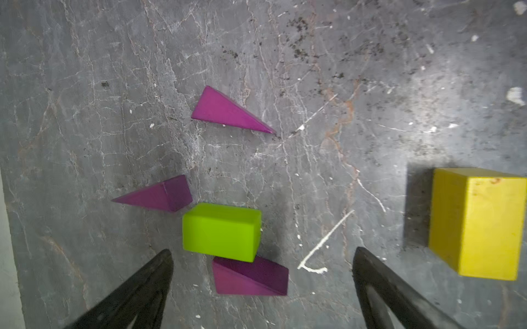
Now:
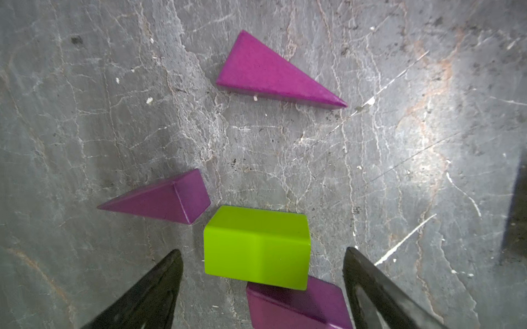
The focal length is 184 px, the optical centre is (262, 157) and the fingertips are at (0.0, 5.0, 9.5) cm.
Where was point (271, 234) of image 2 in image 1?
[228, 220]
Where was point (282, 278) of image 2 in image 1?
[236, 253]
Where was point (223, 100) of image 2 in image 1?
[201, 126]
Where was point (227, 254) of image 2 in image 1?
[198, 235]
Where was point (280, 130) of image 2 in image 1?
[241, 147]
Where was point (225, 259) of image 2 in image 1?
[196, 239]
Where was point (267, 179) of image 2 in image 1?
[233, 183]
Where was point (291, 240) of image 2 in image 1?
[241, 224]
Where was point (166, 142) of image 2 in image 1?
[162, 155]
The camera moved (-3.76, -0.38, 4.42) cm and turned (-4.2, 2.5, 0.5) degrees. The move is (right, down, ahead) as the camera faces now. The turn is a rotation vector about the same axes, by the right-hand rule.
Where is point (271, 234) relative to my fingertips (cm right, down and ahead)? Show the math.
Same point in image 1: (228, 220)
Lens distortion: small
With the camera's turn undone = (228, 220) rotated by (4.2, -2.5, -0.5) degrees = (221, 206)
Shift in x = 221 - 271 = -50 px
Pixels from centre = 221 - 262 = -41 px
Depth = (focal length * move right - pixels from centre * move ahead) / shift = (184 * (-3.76) - (-41) * 4.42) / (-50) = (-691.84 - (-181.22)) / (-50) = -510.62 / (-50) = 10.2 cm
Right of the camera: about 0.5 cm
Down from the camera: about 4.0 cm
Offset = (right, down, depth) - fingertips = (0.5, 4.0, 10.2) - (0.0, 5.0, 9.5) = (0.5, -1.0, 0.7) cm
Between the fingers? maybe
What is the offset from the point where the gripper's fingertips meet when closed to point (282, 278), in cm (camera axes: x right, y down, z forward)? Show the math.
Same point in image 1: (236, 253)
Lens distortion: small
With the camera's turn undone = (236, 253) rotated by (4.2, -2.5, -0.5) degrees = (230, 237)
Shift in x = 230 - 282 = -52 px
Pixels from centre = 230 - 262 = -32 px
Depth = (focal length * move right - pixels from centre * move ahead) / shift = (184 * (-3.76) - (-32) * 4.42) / (-52) = (-691.84 - (-141.44)) / (-52) = -550.4 / (-52) = 10.6 cm
Right of the camera: about 1.1 cm
Down from the camera: about 6.6 cm
Offset = (right, down, depth) - fingertips = (1.1, 6.6, 10.6) - (0.0, 5.0, 9.5) = (1.1, 1.6, 1.1) cm
Between the fingers? no
